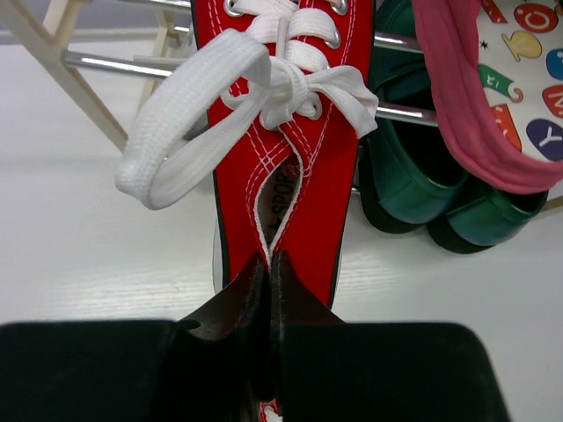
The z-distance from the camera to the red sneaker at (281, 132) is 135mm.
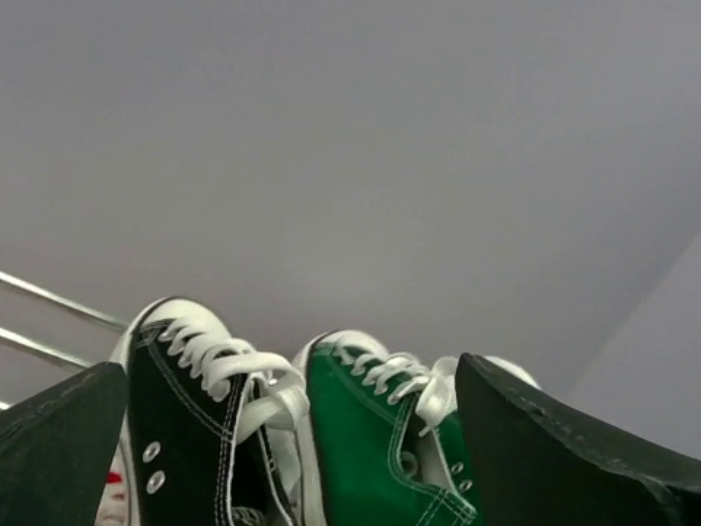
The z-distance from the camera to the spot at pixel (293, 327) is 467mm.
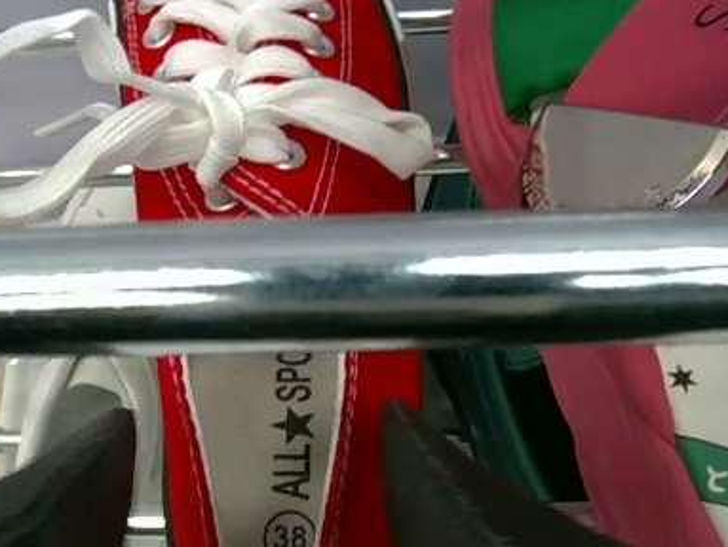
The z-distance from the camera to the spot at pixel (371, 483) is 144mm.
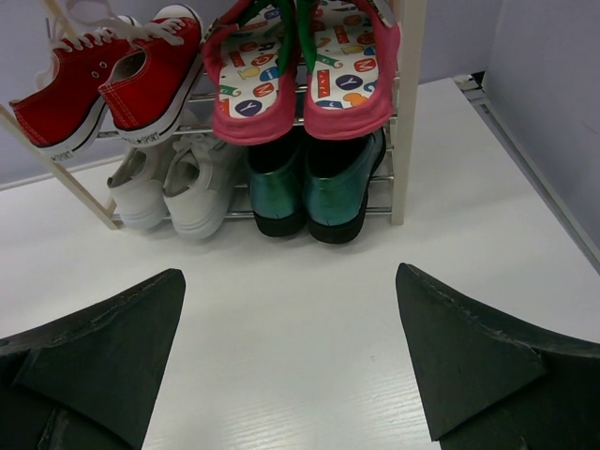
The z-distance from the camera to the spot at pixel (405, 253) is 492mm.
